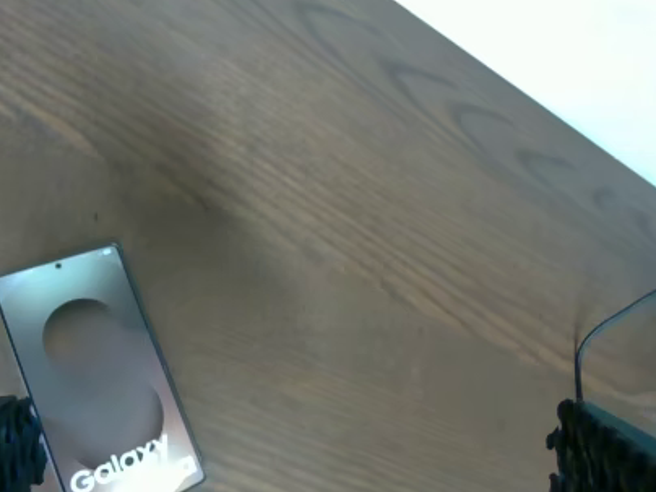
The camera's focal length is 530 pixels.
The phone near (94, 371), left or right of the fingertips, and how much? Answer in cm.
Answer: 12.8 centimeters left.
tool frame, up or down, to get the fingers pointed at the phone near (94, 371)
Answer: Down.
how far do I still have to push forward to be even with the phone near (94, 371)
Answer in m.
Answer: 0.179 meters.
